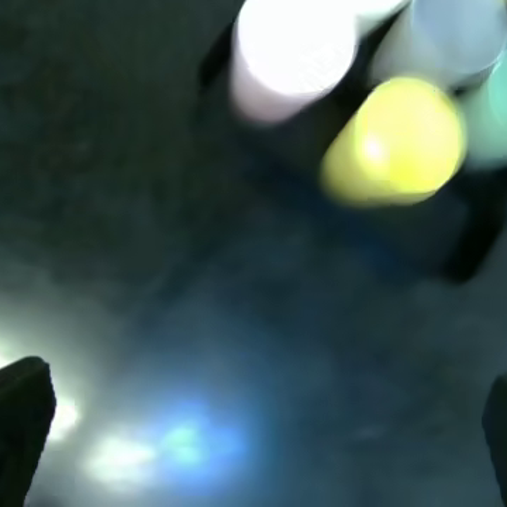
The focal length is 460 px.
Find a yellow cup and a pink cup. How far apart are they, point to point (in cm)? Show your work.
Yellow cup: at (396, 134), depth ≈ 28.5 cm
Pink cup: at (289, 51), depth ≈ 27.4 cm
Difference in the image plane ≈ 8.3 cm
Depth difference = 28.5 - 27.4 = 1.1 cm
Total distance = sqrt(difference in the image plane^2 + depth difference^2) = sqrt(8.3^2 + 1.1^2) = 8.4 cm
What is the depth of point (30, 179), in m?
0.33
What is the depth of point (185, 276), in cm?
34.8
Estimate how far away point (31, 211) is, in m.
0.33
